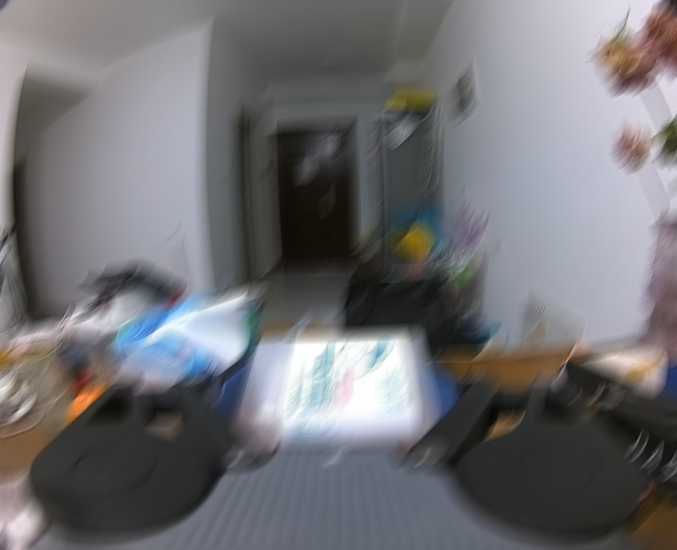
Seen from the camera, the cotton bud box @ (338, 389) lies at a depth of 10 cm.
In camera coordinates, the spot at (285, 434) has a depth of 9 cm.
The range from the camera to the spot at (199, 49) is 203 cm.
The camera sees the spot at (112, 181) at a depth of 227 cm.
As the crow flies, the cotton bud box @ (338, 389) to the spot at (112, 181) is 311 cm.
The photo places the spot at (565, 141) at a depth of 86 cm.
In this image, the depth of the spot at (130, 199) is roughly 231 cm.
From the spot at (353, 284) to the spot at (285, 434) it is 126 cm.
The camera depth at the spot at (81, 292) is 250 cm.
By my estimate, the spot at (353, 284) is 135 cm from the camera.
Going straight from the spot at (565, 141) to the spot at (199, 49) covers 274 cm.
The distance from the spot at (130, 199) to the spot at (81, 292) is 120 cm.
